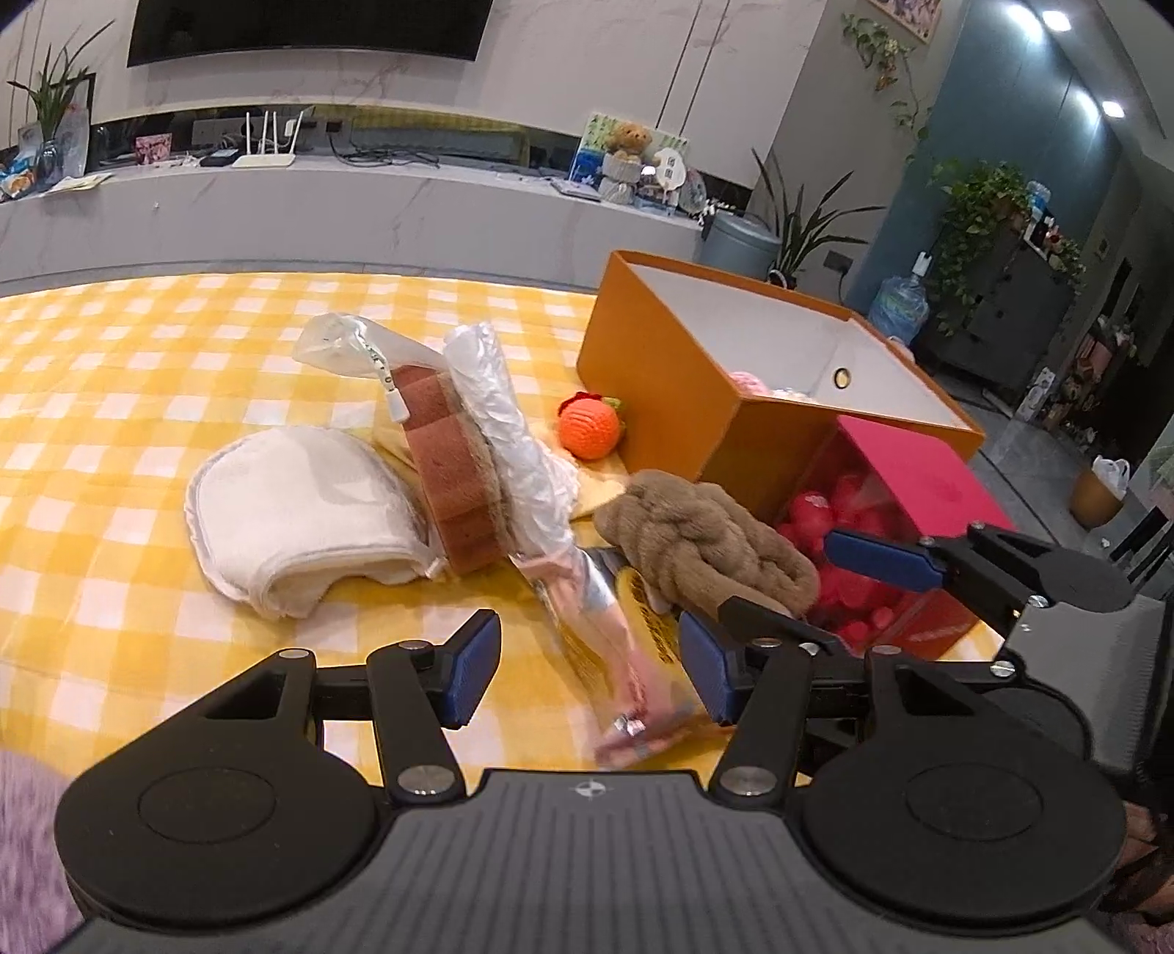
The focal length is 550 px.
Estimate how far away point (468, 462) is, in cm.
23.8
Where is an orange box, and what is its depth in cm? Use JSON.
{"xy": [670, 326], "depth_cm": 33.2}
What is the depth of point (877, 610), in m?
0.257
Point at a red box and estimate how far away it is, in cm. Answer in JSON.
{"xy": [886, 481], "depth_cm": 25.0}
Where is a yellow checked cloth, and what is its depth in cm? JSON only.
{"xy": [124, 382], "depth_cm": 30.1}
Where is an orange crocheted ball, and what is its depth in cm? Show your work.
Pixel: (588, 422)
Opposite edges: (590, 394), (590, 460)
Apparent span = 460 - 394 = 66 px
True span ≈ 4.6 cm
Distance = focal length × true span / apparent span = 550 × 4.6 / 66 = 38.3 cm
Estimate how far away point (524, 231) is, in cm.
159.7
